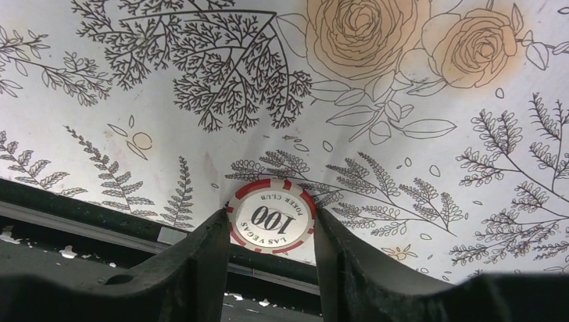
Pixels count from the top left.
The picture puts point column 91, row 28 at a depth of 10.9 cm.
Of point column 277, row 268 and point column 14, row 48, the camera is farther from point column 277, row 268.
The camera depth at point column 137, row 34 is 11.1 cm.
